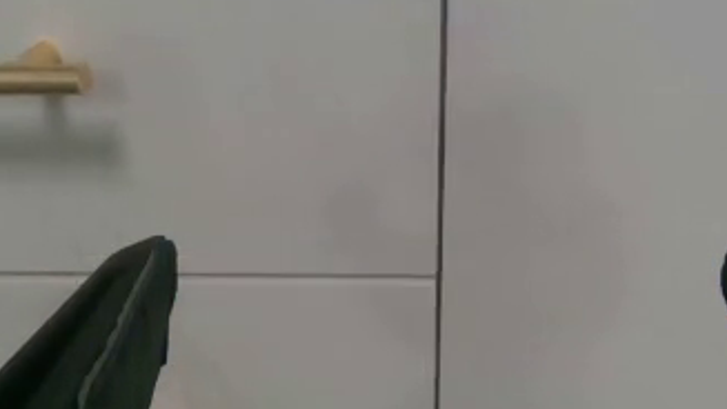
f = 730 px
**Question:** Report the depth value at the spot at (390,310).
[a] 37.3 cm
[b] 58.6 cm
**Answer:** a

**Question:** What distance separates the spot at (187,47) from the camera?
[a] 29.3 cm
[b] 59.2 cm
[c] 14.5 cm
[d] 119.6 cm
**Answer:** a

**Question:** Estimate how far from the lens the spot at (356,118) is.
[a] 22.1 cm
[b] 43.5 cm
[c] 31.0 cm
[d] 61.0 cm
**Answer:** c

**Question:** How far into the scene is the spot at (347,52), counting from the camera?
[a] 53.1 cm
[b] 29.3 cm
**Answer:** b

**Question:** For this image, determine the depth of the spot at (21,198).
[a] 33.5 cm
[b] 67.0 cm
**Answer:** a

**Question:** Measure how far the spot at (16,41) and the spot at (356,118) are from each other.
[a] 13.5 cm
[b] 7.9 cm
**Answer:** a

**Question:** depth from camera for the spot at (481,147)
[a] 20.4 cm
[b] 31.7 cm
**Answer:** b

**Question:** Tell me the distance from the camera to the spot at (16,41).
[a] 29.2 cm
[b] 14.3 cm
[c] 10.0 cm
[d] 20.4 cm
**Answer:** a

